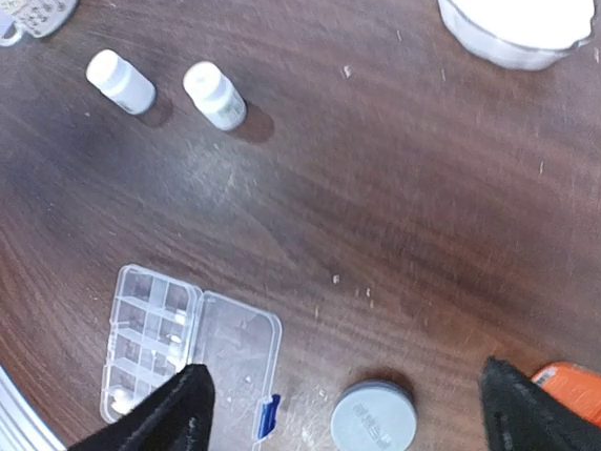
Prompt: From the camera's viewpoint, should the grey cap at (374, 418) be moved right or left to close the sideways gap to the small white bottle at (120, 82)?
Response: left

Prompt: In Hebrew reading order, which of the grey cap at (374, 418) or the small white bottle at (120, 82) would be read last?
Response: the small white bottle

